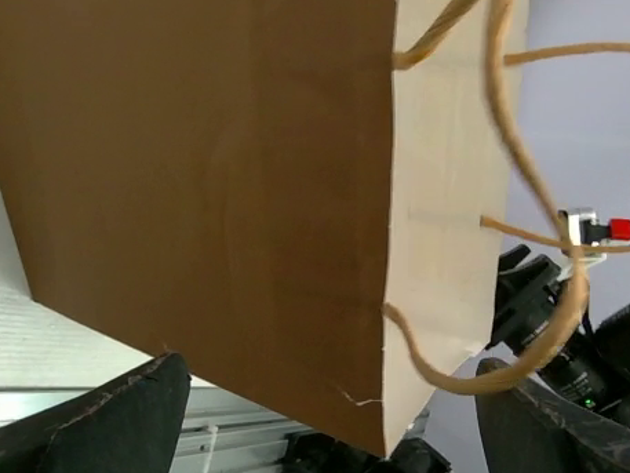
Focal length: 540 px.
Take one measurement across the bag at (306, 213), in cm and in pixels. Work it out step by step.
True span: about 28.6 cm
Edge pixels: (8, 213), (502, 213)
Apparent span = 502 - 8 = 494 px
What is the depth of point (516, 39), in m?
0.232
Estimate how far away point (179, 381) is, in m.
0.149
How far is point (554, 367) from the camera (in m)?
0.451
